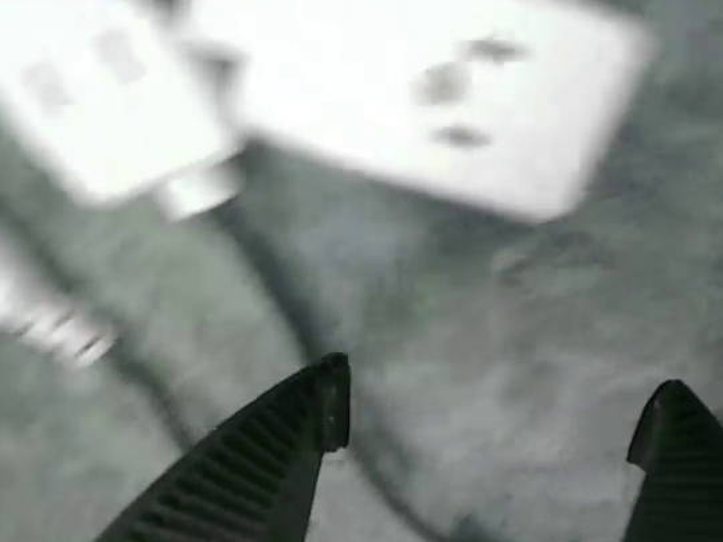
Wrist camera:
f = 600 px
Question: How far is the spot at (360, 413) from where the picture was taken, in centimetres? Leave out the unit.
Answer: 12.3

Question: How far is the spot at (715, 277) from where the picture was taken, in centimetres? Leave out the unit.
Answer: 10.2

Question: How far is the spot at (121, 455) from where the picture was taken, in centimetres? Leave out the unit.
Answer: 13.8

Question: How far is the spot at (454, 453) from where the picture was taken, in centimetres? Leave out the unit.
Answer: 12.7

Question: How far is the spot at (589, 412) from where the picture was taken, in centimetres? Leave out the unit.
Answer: 11.8

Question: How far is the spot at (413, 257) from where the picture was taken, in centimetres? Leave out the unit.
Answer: 10.6

